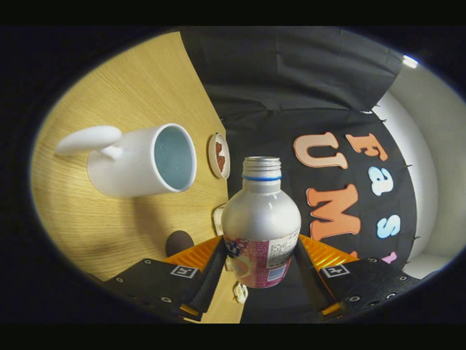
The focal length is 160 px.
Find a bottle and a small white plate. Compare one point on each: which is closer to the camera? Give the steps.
Bottle: at (261, 218), depth: about 10.1 cm
Small white plate: at (216, 136), depth: about 48.7 cm
Depths: 10.1 < 48.7
Closer: bottle
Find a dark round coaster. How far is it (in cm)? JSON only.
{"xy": [179, 242], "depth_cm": 24.8}
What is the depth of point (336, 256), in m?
0.093
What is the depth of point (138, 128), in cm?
15.7
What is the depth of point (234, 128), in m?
0.871
